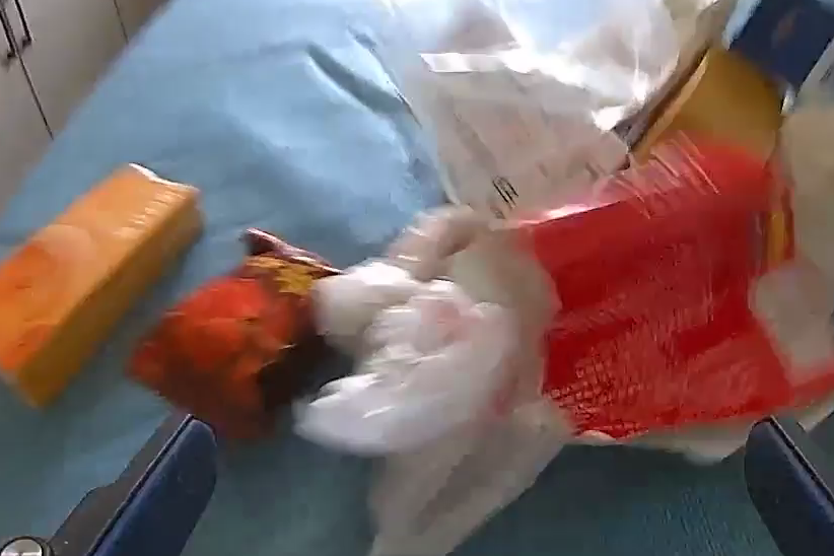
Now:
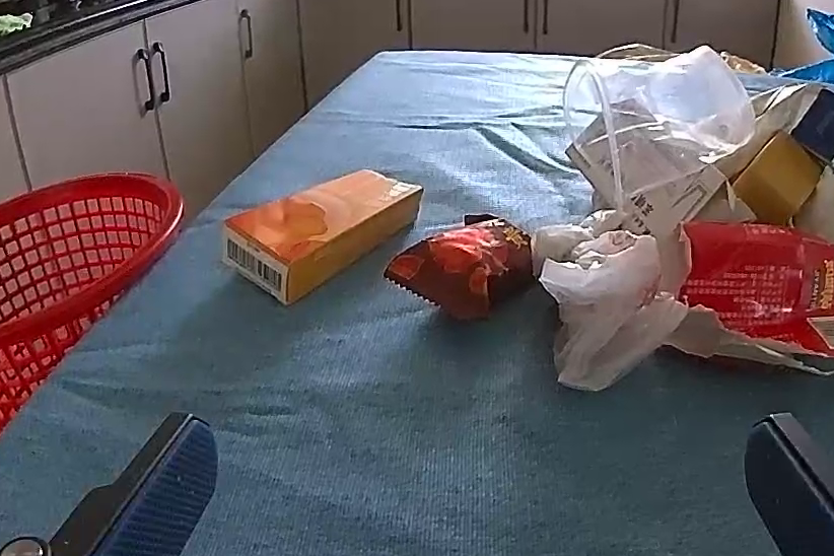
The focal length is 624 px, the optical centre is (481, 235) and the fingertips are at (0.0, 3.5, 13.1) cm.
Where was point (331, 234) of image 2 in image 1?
[69, 303]
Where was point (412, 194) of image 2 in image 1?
[182, 206]
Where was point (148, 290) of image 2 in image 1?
out of view
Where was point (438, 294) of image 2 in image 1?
[197, 402]
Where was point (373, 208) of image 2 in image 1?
[127, 242]
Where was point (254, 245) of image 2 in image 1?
out of view
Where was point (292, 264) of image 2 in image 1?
[20, 368]
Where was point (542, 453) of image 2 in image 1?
out of view
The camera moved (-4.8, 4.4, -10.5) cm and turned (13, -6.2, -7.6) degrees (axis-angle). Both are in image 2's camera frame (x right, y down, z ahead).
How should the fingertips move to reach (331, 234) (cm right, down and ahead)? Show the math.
Same point in image 1: (69, 303)
Lens distortion: too large to triangulate
Estimated depth ≈ 28.0 cm
Right of the camera ≈ -6.9 cm
Down from the camera ≈ -0.1 cm
From the fingertips = (right, down, depth) - fingertips = (-6.9, -0.1, 28.0) - (0.0, 3.5, 13.1) = (-6.9, -3.6, 14.9) cm
Between the fingers? no
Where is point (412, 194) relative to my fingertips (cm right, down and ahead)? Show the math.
Same point in image 1: (182, 206)
Lens distortion: too large to triangulate
Estimated depth ≈ 32.5 cm
Right of the camera = (x - centre x) × depth / focal length = (412 - 481) × 32.5 / 624 = -3.6 cm
Down from the camera = (y - centre y) × depth / focal length = (194 - 235) × 32.5 / 624 = -2.1 cm
From the fingertips = (right, down, depth) - fingertips = (-3.6, -2.1, 32.5) - (0.0, 3.5, 13.1) = (-3.6, -5.6, 19.4) cm
Between the fingers? no
